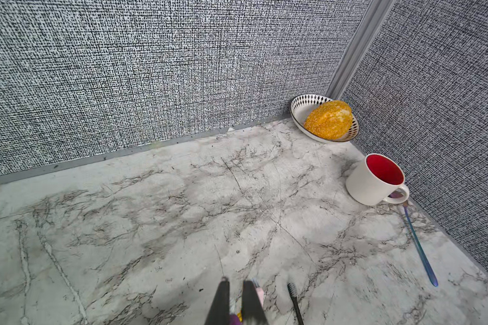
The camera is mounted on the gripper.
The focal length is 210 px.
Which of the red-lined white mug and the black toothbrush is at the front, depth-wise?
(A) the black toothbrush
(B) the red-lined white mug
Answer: A
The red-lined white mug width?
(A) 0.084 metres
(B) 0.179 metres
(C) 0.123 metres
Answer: C
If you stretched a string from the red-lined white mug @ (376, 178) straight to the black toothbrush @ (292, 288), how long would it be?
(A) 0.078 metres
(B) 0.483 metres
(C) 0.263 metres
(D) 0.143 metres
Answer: C
